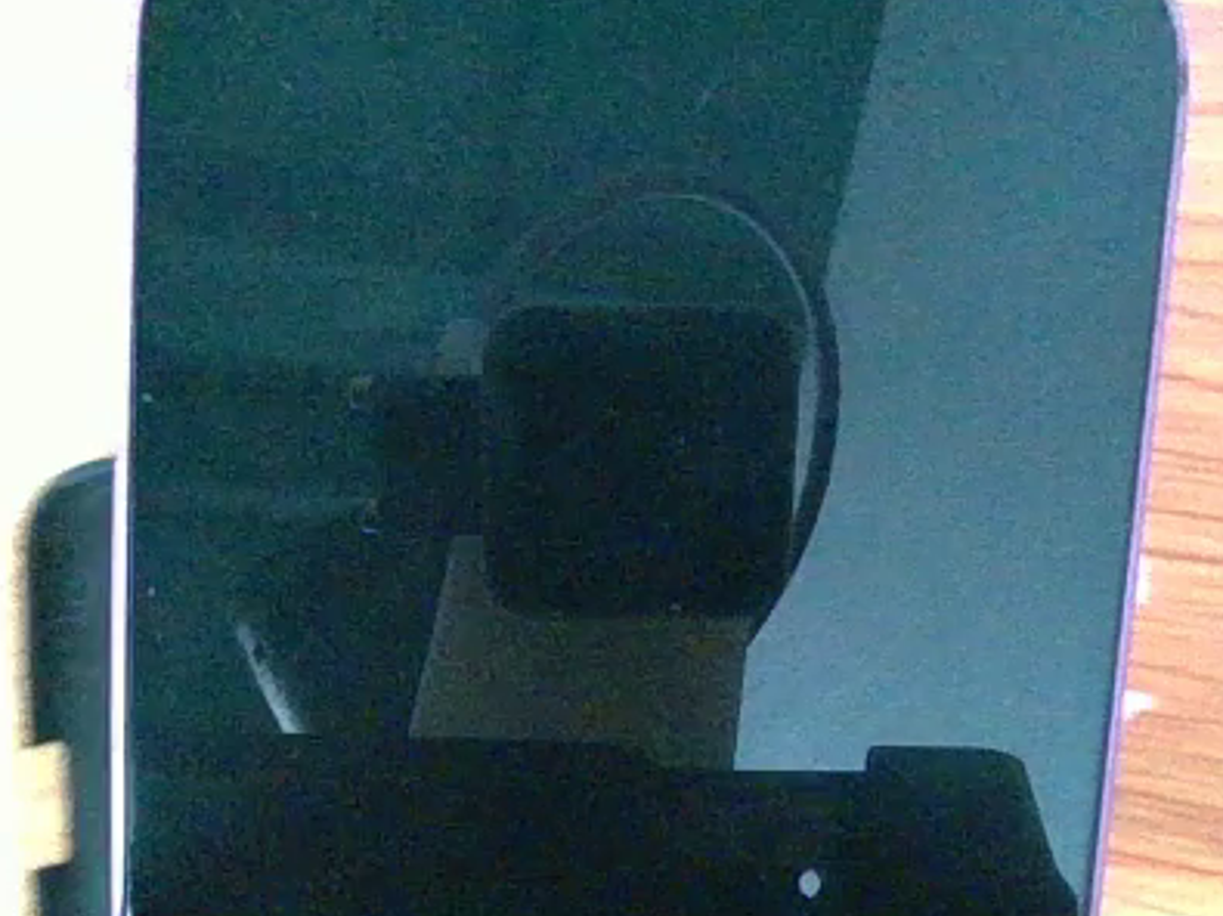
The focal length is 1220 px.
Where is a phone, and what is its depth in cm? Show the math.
Position in the image: (654, 255)
Opposite edges: (126, 594), (1122, 643)
Apparent size = √((1122 - 126)² + (643 - 594)²) = 997 px
Physical size ≈ 7.0 cm
Distance from the camera = focal length × physical size / apparent size = 1220 × 7.0 / 997 = 8.6 cm
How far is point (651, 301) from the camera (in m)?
0.082
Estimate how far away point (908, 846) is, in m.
0.085
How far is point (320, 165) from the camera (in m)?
0.082
